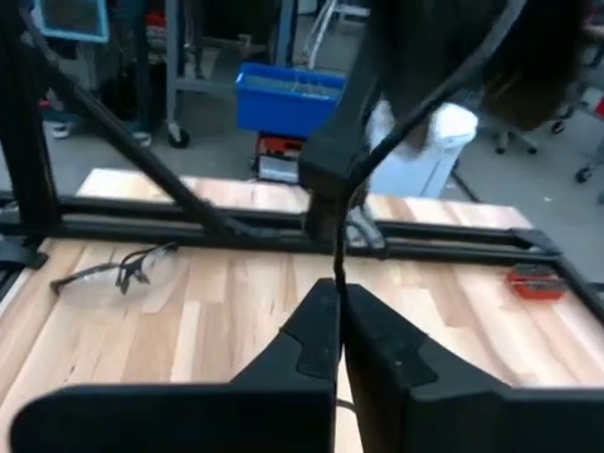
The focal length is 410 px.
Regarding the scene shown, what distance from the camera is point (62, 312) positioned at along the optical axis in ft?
1.370

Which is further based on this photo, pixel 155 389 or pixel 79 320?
pixel 79 320

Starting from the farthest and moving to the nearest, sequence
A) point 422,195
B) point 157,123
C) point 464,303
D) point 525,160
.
point 525,160
point 157,123
point 422,195
point 464,303

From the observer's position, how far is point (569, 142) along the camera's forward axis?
3.705m

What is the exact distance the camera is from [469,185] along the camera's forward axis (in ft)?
8.718

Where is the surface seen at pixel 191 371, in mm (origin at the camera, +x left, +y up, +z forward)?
(105, -139, 387)

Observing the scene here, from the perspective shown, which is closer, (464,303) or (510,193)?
(464,303)

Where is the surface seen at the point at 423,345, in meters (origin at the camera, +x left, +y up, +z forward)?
(-0.021, -0.021, 0.070)

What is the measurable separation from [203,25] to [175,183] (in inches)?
110.50

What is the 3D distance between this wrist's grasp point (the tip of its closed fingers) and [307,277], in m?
0.417

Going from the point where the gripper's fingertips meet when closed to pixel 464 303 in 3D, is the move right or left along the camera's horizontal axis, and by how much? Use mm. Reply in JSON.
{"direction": "right", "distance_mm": 202}

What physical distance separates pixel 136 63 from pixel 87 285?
203.5 cm

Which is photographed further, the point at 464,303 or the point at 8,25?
the point at 464,303

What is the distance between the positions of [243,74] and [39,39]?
5.464ft

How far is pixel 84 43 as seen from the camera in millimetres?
2062

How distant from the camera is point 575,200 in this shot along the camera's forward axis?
107.15 inches

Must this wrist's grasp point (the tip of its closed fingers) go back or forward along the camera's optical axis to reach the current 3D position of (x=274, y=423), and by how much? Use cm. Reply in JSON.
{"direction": "back", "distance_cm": 7.4}

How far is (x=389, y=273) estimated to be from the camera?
1.826ft

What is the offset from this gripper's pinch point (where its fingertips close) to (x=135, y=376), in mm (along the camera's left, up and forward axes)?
(165, -119, 265)

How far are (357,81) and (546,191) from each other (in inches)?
109.79

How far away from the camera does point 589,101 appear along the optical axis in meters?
3.304

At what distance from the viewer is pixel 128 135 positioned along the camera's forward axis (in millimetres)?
451

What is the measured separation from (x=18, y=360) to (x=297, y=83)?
1865 millimetres

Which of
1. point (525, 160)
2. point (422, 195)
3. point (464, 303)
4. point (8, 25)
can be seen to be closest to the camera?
point (8, 25)

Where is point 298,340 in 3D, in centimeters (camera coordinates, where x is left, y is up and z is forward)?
(0.1, -2.0, 7.1)

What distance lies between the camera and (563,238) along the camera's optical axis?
228.5cm

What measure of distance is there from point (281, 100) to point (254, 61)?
1.138 meters
